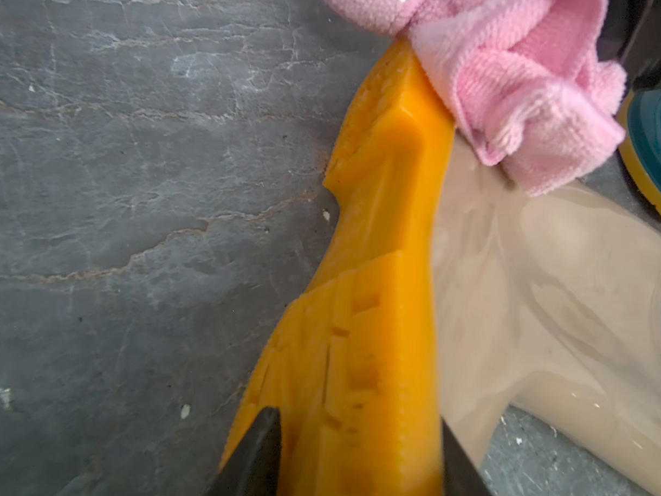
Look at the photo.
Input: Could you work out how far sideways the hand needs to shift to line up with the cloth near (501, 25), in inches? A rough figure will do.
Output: 2 in to the right, roughly.
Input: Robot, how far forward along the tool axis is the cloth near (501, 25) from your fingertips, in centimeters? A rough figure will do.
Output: I'd say 7 cm.
